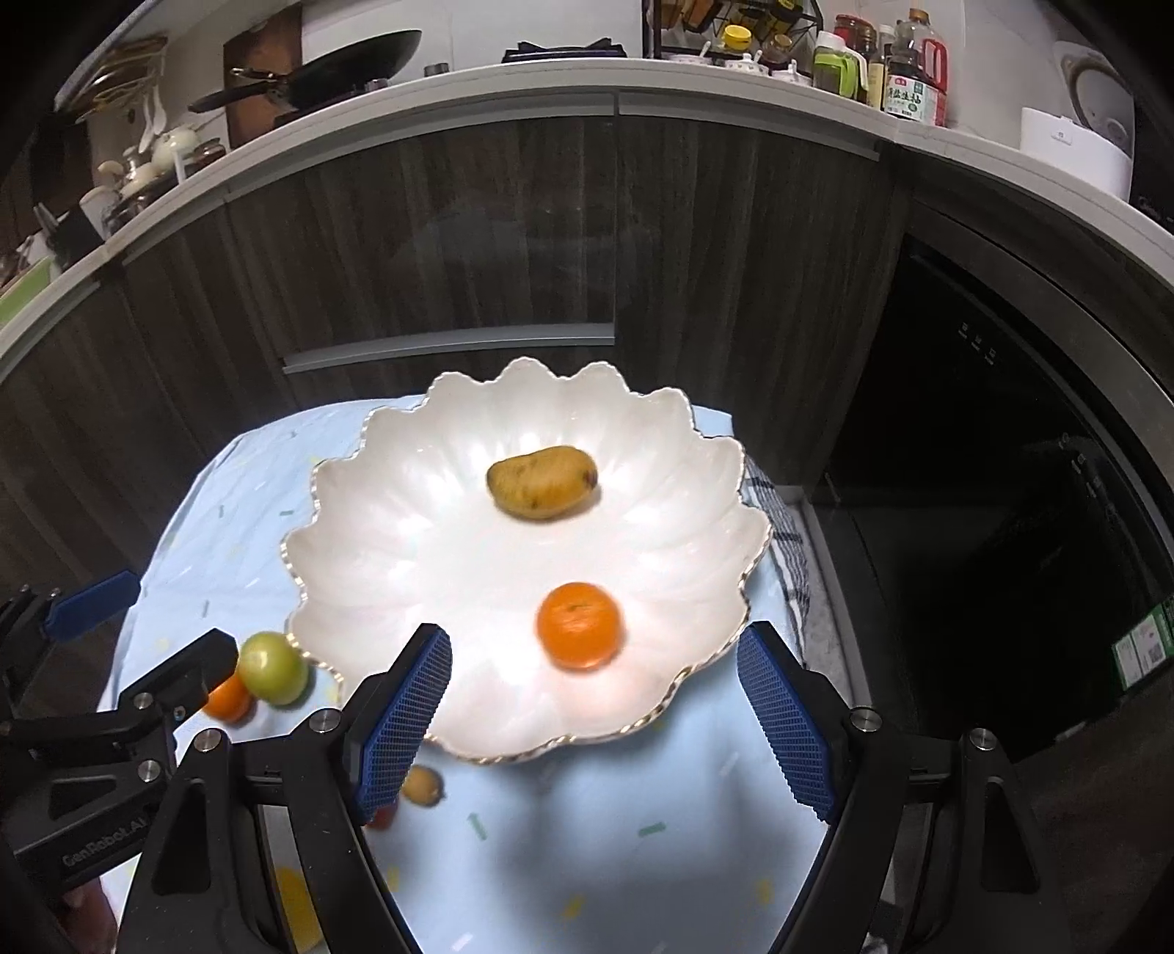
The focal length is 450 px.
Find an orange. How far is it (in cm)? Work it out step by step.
Pixel: (578, 624)
Endpoints: (560, 587), (600, 667)
Apparent size = √((600 − 560)² + (667 − 587)²) = 89 px
Actual size ≈ 4.8 cm
Distance = focal length × actual size ÷ apparent size = 450 × 4.8 ÷ 89 = 24.3 cm
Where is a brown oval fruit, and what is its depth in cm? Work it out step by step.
Pixel: (541, 483)
Endpoints: (493, 499), (597, 470)
Apparent size = √((597 − 493)² + (499 − 470)²) = 108 px
Actual size ≈ 7.3 cm
Distance = focal length × actual size ÷ apparent size = 450 × 7.3 ÷ 108 = 30.4 cm
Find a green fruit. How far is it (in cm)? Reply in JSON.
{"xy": [274, 666], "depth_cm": 20.6}
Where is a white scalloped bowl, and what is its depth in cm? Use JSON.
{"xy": [382, 558], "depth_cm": 28.2}
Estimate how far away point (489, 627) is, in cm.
26.1
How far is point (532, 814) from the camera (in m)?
0.192
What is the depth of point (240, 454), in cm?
37.4
